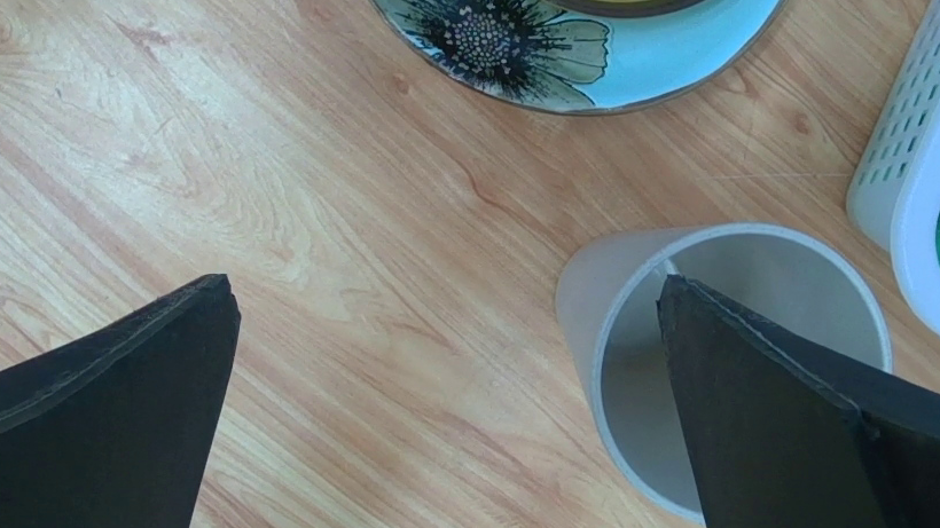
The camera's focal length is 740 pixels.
**Question:** Scanning the camera image from right to left, does the cup seen at <762, 262> show up later than the gripper?
**Answer:** no

**Question:** Answer true or false: in the wrist camera view, the gripper is to the left of the cup seen at <762, 262>.
**Answer:** true

